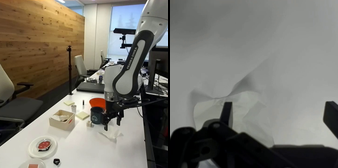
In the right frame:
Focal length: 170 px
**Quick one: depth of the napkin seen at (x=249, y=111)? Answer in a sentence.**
Its depth is about 269mm.

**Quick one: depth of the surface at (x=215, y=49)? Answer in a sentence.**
Its depth is about 251mm.

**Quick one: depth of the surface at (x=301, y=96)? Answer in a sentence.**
Its depth is about 272mm.

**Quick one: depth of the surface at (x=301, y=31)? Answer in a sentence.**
Its depth is about 252mm.

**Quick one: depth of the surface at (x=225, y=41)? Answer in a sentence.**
Its depth is about 249mm.

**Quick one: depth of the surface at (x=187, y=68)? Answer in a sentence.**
Its depth is about 254mm.

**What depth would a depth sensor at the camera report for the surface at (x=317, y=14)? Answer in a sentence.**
It's roughly 249mm from the lens.

